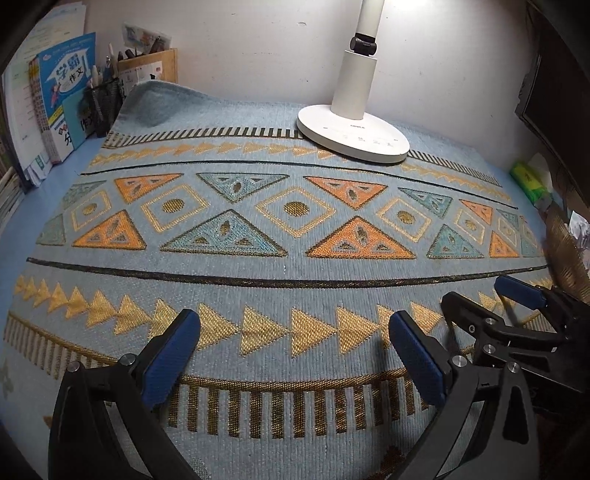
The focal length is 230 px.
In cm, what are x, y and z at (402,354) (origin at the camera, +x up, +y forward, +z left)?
(-5.1, 8.9, -5.2)

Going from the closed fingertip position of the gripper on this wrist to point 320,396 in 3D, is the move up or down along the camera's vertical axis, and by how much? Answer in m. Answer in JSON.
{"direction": "down", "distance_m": 0.040}

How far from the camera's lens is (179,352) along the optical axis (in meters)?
0.084

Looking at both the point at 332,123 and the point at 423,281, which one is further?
the point at 332,123

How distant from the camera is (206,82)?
0.909ft

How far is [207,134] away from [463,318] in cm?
30.9

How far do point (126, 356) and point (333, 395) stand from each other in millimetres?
97

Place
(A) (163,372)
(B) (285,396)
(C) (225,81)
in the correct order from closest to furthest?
(A) (163,372), (B) (285,396), (C) (225,81)

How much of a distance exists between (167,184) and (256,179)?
0.082m

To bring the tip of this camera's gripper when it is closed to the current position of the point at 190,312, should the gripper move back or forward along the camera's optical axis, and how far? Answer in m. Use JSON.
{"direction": "back", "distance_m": 0.030}

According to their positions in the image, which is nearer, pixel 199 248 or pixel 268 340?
pixel 268 340

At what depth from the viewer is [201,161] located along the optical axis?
0.203 metres

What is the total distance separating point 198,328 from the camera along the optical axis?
10.6cm

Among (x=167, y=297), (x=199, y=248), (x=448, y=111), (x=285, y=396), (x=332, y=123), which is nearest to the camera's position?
(x=285, y=396)

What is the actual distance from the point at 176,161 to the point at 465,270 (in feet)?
0.965

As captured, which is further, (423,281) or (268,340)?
(423,281)

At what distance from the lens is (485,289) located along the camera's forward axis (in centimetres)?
14.5

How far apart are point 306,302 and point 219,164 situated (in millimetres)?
154

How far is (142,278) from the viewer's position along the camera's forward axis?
4.80 inches

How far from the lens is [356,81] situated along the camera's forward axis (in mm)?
232

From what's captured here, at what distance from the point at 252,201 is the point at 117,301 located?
12.4 centimetres

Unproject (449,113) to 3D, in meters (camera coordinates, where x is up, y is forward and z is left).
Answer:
(0.262, 0.309, -0.308)

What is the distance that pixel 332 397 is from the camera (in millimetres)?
95

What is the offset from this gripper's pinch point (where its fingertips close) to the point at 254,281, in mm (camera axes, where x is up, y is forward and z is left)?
(14, 1, 22)

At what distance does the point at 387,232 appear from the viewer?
170 millimetres

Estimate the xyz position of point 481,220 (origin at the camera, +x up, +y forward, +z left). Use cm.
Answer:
(3.2, 20.8, -23.4)

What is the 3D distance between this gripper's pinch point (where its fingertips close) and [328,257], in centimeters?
4.1
